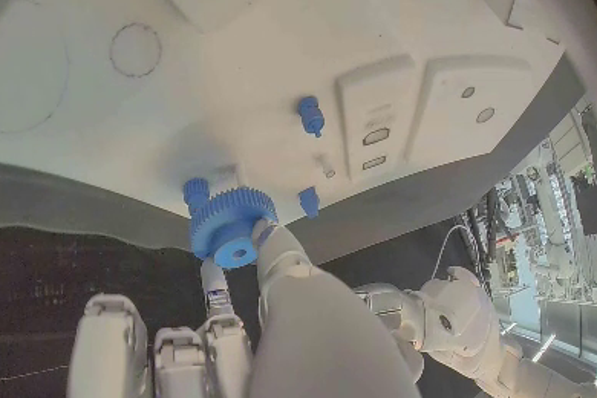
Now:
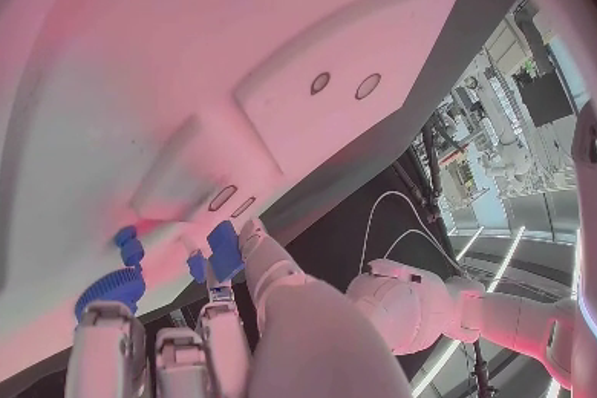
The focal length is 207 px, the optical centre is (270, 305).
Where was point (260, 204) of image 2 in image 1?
[377, 176]
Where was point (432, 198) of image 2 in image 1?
[484, 263]
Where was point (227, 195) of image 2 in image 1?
[379, 138]
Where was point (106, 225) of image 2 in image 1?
[313, 78]
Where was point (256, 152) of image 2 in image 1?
[411, 118]
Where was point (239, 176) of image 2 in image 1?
[394, 129]
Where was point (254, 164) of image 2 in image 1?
[405, 128]
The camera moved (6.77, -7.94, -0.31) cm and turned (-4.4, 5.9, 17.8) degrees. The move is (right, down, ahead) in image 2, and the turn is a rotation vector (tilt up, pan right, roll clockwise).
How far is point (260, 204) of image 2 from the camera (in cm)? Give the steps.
Same point in image 1: (377, 176)
Lens distortion: too large to triangulate
Depth by eye ≈ 20.1 cm
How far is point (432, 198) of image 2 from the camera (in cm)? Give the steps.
Same point in image 1: (484, 263)
Lens distortion: too large to triangulate
Depth by eye ≈ 52.1 cm
